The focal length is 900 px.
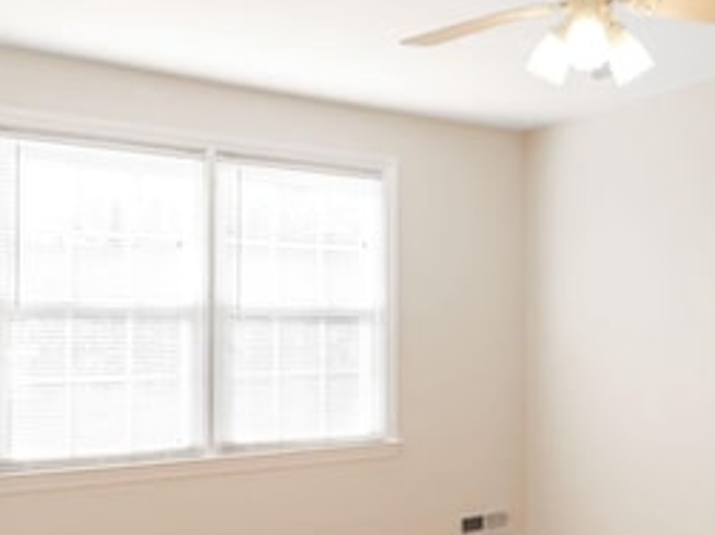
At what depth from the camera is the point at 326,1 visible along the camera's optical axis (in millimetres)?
3331

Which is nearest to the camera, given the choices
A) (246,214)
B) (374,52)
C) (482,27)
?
(482,27)

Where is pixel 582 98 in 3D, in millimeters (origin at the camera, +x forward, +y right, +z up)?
(4470, 1144, 858)

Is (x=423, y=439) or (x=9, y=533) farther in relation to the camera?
(x=423, y=439)

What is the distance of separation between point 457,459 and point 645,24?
268cm

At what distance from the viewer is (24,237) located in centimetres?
418

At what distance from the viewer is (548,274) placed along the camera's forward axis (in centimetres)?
510

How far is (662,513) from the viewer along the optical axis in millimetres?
4175

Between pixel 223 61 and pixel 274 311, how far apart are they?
122 centimetres

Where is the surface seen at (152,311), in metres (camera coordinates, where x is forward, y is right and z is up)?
(4.35, -0.89, -0.21)

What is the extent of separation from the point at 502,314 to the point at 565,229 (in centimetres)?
64

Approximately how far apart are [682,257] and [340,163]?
183 centimetres

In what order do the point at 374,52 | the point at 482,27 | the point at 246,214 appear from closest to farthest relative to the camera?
the point at 482,27
the point at 374,52
the point at 246,214

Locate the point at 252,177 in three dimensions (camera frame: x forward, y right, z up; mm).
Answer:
(4639, -479, 432)

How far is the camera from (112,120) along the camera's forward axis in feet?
14.2

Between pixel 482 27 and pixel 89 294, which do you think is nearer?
pixel 482 27

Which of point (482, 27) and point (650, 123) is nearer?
point (482, 27)

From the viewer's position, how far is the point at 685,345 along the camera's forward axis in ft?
13.4

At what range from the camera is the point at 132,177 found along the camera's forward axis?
439 cm

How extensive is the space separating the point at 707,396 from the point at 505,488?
159 cm

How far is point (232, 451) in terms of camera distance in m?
4.48

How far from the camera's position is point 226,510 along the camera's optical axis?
4434mm

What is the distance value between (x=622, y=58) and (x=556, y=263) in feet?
9.23
